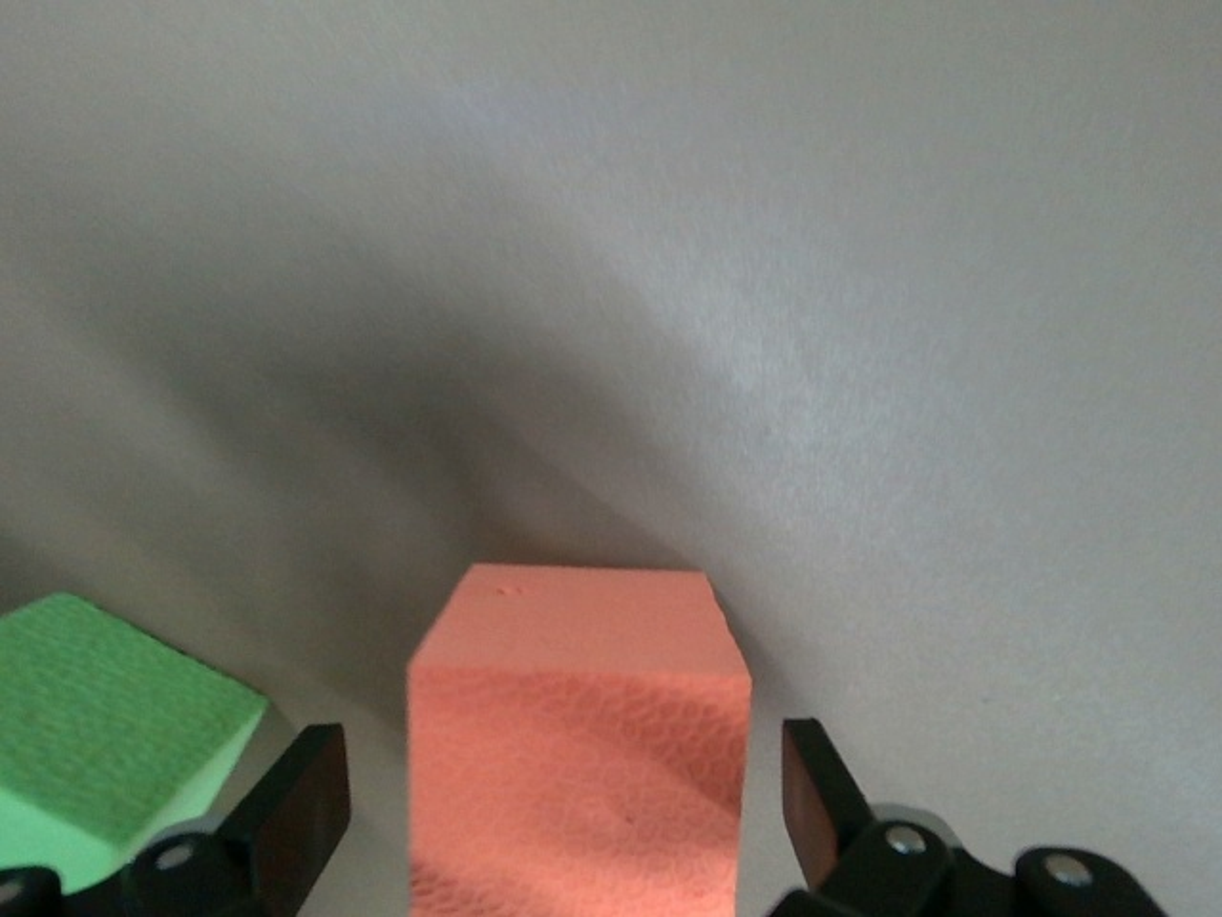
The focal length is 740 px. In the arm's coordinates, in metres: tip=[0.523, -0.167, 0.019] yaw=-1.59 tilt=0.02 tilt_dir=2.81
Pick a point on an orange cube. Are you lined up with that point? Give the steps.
Orange cube: pixel (573, 746)
Where the gripper would land: (567, 730)
Error right in the picture ≈ 0.005 m
Error up in the picture ≈ 0.020 m (as if seen from straight overhead; perspective puts the point's pixel below the landing spot)
Picture right, in the arm's axes = (cos(yaw), sin(yaw)) = (cos(-1.59), sin(-1.59)) = (-0.019, -1.000)
Picture up, in the arm's axes = (-sin(yaw), cos(yaw)) = (1.000, -0.019)
Move = error right * picture right + error up * picture up = 0.005 * (-0.019, -1.000) + 0.020 * (1.000, -0.019) = (0.020, -0.005) m
Goal = tip + move = (0.523, -0.167) + (0.020, -0.005) = (0.543, -0.172) m
Length of the move = sqrt(0.020^2 + (-0.005)^2) = 0.021 m
Lined up (within 0.02 m)? 0.021 >= 0.02, so no
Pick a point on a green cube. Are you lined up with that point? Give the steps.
Green cube: pixel (96, 736)
Where the gripper would land: (567, 730)
Error right in the picture ≈ -0.095 m
Error up in the picture ≈ 0.005 m
Picture right, in the arm's axes = (cos(yaw), sin(yaw)) = (cos(-1.59), sin(-1.59)) = (-0.019, -1.000)
Picture up, in the arm's axes = (-sin(yaw), cos(yaw)) = (1.000, -0.019)
Move = error right * picture right + error up * picture up = -0.095 * (-0.019, -1.000) + 0.005 * (1.000, -0.019) = (0.007, 0.095) m
Goal = tip + move = (0.523, -0.167) + (0.007, 0.095) = (0.530, -0.072) m
Length of the move = sqrt(0.007^2 + 0.095^2) = 0.095 m
Lined up (within 0.02 m)? 0.095 >= 0.02, so no
